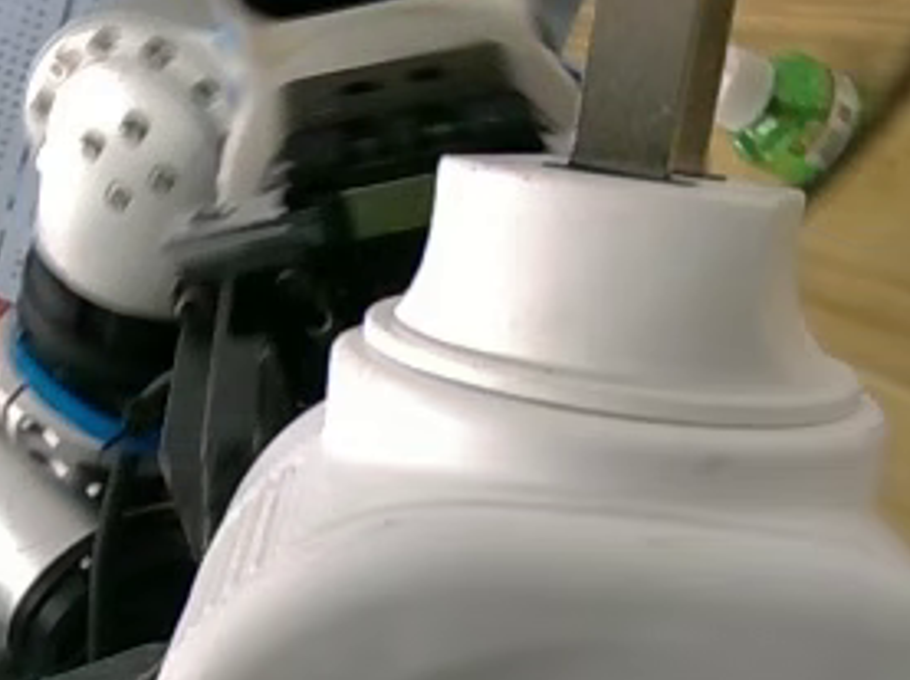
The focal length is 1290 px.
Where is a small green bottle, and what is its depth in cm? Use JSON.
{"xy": [790, 113], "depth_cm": 48.5}
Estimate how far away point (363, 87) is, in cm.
19.6
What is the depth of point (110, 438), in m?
0.319
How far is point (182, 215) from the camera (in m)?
0.285
